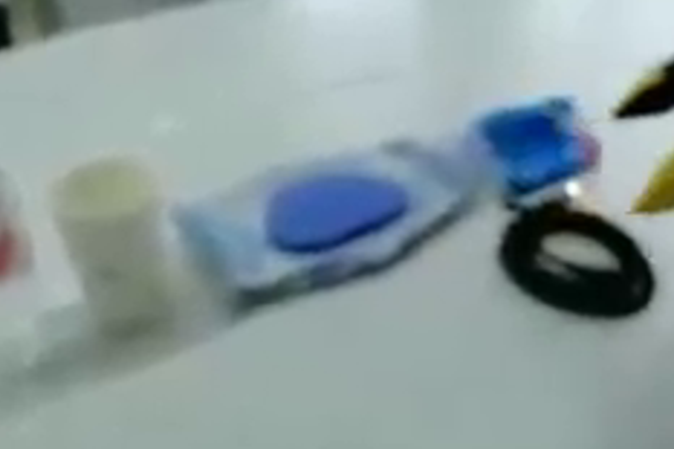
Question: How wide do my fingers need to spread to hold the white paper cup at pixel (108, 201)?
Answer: ~5.3 centimetres

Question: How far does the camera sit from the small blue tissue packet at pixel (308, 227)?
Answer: ~42.0 centimetres

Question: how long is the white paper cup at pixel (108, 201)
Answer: ~10.2 centimetres

